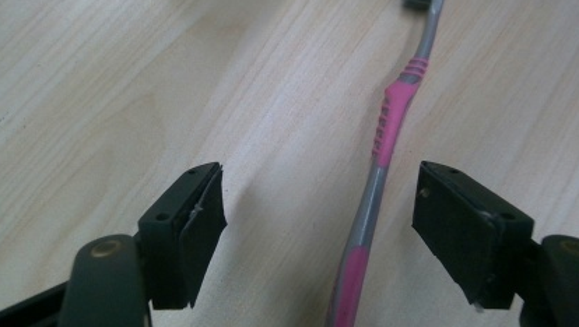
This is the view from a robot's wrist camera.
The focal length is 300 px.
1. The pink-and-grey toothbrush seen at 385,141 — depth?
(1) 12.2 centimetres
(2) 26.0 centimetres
(1) 12.2 centimetres
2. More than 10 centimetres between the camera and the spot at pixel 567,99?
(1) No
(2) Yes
(2) Yes
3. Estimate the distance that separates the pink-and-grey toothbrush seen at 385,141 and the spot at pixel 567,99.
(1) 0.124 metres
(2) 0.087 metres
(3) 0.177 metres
(2) 0.087 metres
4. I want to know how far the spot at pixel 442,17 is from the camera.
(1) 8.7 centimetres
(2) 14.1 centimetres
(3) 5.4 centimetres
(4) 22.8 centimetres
(2) 14.1 centimetres
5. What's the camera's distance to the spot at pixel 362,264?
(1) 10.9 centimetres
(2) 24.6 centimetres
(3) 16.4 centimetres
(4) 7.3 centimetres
(1) 10.9 centimetres
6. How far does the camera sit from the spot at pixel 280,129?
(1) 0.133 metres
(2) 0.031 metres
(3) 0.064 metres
(1) 0.133 metres
